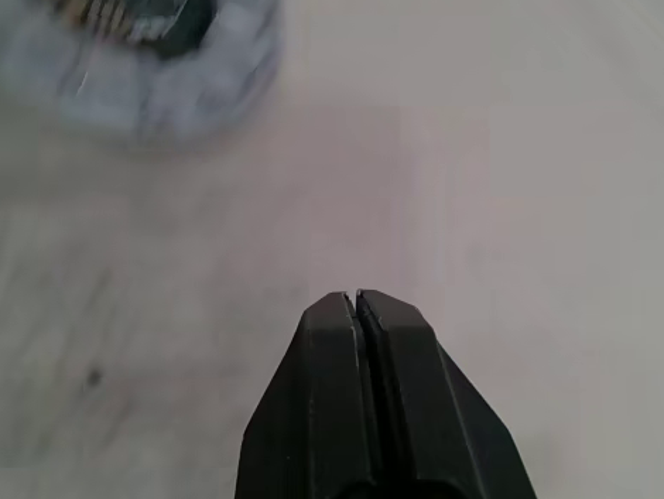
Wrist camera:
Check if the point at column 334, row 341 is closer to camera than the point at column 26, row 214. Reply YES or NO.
YES.

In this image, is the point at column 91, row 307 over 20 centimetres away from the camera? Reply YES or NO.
NO.

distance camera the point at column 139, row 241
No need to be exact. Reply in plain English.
Maybe 12 centimetres.

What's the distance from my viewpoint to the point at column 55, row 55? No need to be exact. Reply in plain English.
12 centimetres, roughly.

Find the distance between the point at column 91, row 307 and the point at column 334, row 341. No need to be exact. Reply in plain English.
Best guess: 7 centimetres.

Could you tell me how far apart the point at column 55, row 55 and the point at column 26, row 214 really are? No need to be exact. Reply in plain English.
Roughly 3 centimetres.

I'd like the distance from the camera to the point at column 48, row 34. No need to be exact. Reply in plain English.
It's about 11 centimetres away.

